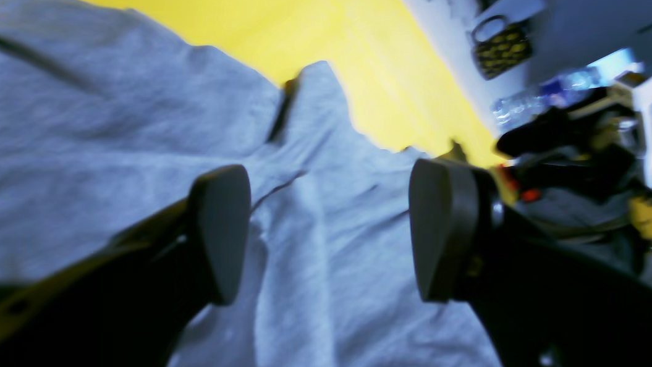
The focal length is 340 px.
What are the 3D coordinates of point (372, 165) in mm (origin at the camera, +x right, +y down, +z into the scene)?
(47, -17, 337)

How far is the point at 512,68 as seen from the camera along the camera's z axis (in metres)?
0.80

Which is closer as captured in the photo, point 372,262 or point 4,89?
point 4,89

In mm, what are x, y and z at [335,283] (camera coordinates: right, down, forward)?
(8, 79, 258)

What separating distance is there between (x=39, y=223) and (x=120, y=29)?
123 mm

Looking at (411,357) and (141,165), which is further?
(411,357)

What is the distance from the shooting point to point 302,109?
0.25 metres

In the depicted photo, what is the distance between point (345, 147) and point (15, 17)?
22.1 cm

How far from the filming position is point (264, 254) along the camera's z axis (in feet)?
0.67

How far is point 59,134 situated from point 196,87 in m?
0.08

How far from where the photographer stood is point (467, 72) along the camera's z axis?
72.4cm

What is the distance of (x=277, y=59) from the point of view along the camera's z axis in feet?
1.01

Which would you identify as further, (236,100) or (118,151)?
(236,100)

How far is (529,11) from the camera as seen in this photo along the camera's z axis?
832mm

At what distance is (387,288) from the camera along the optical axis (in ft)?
0.95

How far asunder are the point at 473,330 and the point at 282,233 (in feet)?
0.82

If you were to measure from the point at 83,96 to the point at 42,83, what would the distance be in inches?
0.70

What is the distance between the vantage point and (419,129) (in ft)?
1.45

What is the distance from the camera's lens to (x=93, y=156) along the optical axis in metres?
0.16

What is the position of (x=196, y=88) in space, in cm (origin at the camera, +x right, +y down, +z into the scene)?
(-8.1, -5.9, 21.9)

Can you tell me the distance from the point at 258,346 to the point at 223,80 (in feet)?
0.57
